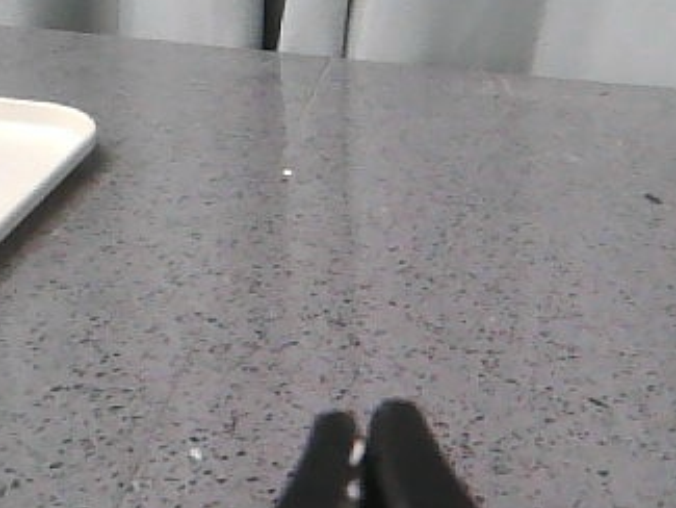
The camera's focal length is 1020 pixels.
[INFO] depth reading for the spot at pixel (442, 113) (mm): 545
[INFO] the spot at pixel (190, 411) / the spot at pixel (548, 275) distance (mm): 154
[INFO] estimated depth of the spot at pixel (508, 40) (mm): 658
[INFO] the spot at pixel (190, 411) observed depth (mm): 290
